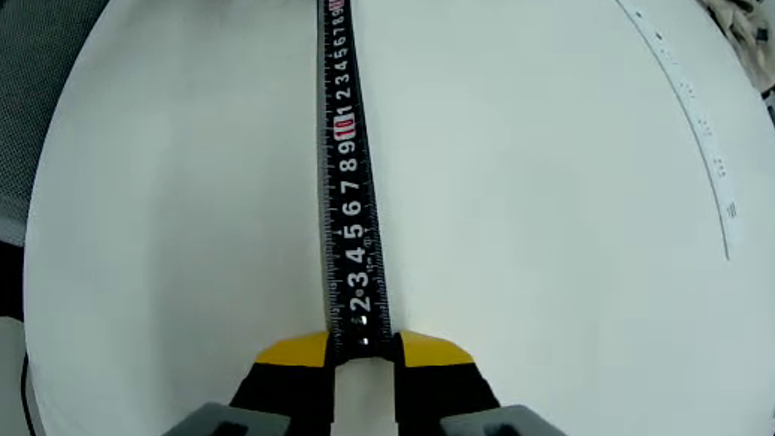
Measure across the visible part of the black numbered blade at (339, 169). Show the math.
True size ≈ 2.3 cm
Edges: (320, 172), (369, 166)
Size in pixels = √((369 - 320)² + (172 - 166)²) = 49 px
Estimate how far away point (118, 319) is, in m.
0.122
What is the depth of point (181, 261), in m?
0.135
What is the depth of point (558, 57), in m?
0.183
